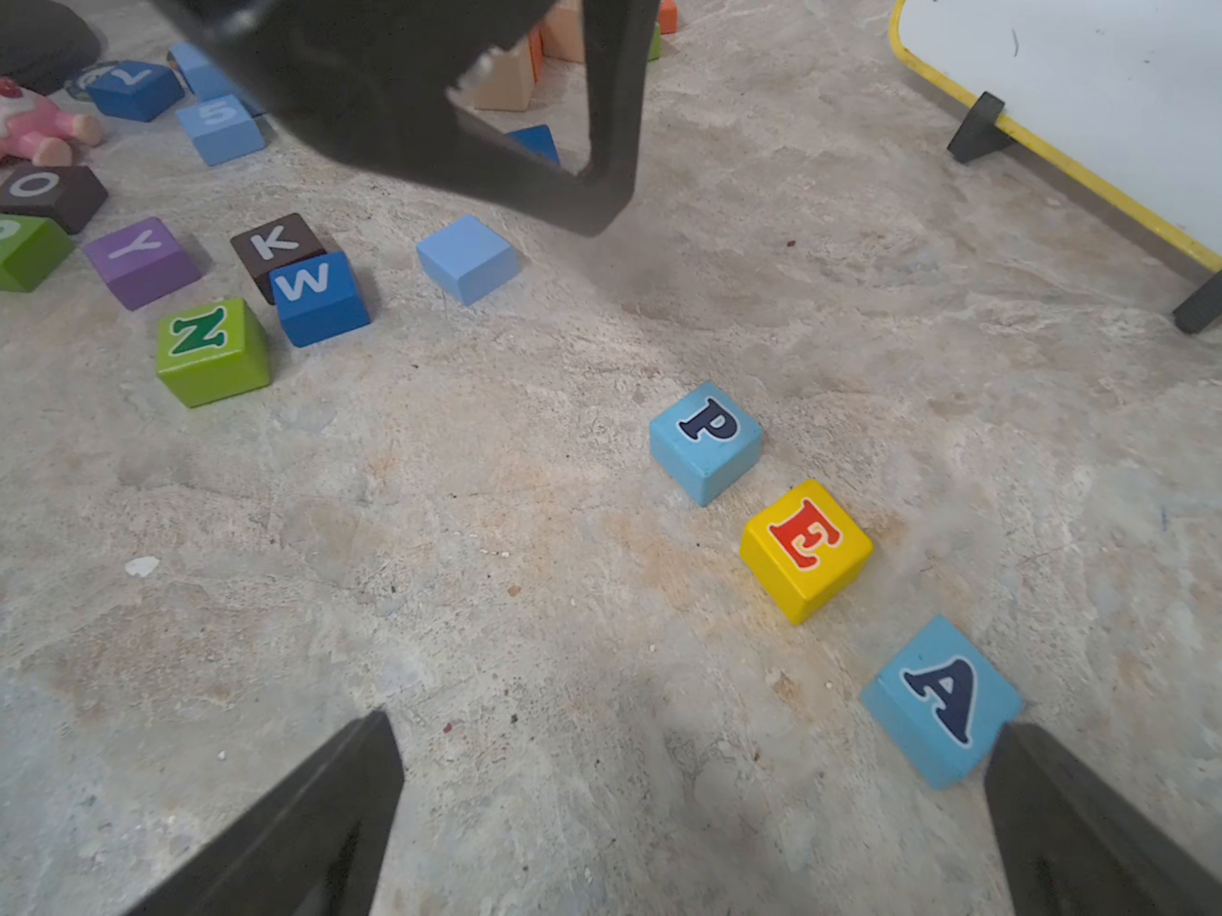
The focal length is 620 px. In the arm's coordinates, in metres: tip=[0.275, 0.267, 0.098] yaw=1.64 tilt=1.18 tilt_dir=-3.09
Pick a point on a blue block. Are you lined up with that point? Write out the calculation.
Blue block: at (707, 441)
Going straight down, the gripper lands at: (679, 847)
Error right in the image: about 0.007 m
Error up in the image: about 0.104 m
Image right, in the arm's axes = (cos(yaw), sin(yaw)) = (cos(1.64), sin(1.64)) = (-0.069, 0.998)
Image up, in the arm's axes = (-sin(yaw), cos(yaw)) = (-0.998, -0.069)
Move = error right * image right + error up * image up = 0.007 * (-0.069, 0.998) + 0.104 * (-0.998, -0.069) = (-0.104, 0.000) m
Goal = tip + move = (0.275, 0.267) + (-0.104, 0.000) = (0.171, 0.267) m
Distance to move = sqrt((-0.104)^2 + 0.000^2) = 0.104 m
Lined up (within 0.02 m)? 0.104 >= 0.02, so no
